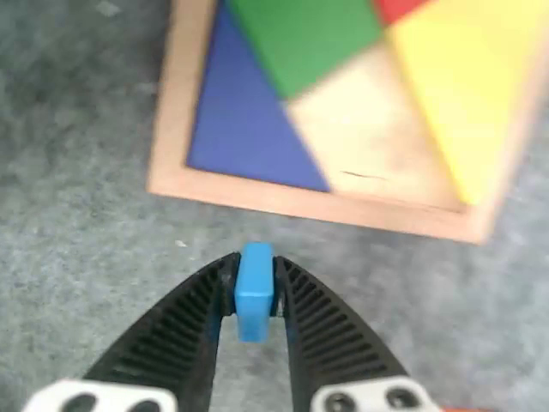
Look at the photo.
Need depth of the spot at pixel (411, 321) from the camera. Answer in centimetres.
16 centimetres

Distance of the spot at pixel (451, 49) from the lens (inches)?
5 inches

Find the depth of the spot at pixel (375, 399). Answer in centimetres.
7 centimetres

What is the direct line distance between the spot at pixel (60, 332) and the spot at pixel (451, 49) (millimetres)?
162 millimetres

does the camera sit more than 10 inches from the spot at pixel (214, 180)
no

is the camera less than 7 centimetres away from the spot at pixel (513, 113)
no

